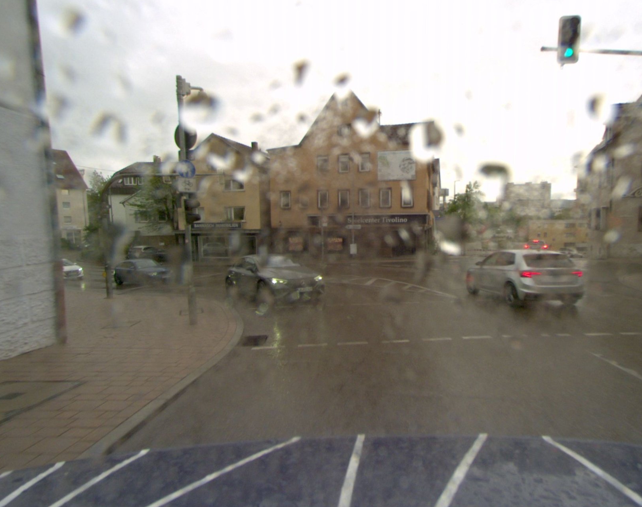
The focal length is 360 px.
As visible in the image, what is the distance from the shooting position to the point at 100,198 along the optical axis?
15964mm

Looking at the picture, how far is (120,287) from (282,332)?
704 inches

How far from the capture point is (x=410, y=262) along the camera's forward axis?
24.2 metres

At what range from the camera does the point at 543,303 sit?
7275 millimetres

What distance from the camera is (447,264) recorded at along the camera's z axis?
22257 mm

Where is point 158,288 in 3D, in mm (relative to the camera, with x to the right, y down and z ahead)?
(-8263, 1849, 19967)

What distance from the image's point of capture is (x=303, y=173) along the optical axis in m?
31.1

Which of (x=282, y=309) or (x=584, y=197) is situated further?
(x=584, y=197)

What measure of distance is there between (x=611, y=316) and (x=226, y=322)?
863 centimetres

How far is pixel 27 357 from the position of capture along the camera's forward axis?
5999mm

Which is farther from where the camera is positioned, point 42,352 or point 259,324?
point 259,324

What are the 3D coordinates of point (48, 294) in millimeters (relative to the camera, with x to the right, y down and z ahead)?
(-4308, 665, 6376)

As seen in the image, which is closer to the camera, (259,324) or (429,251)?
(259,324)

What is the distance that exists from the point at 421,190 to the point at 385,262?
23.1ft

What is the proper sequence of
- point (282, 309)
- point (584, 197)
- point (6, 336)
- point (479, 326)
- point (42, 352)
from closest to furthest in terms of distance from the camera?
point (6, 336) < point (42, 352) < point (479, 326) < point (282, 309) < point (584, 197)

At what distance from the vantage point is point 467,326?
284 inches

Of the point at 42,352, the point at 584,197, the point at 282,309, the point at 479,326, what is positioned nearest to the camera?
the point at 42,352

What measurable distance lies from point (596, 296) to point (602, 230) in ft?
78.2

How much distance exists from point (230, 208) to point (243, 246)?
4136 mm

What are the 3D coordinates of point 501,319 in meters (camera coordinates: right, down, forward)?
(4.11, 1.50, 7.69)

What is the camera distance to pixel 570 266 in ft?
23.8

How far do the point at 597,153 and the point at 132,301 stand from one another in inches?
1258

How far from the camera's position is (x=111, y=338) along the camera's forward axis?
7.84 metres
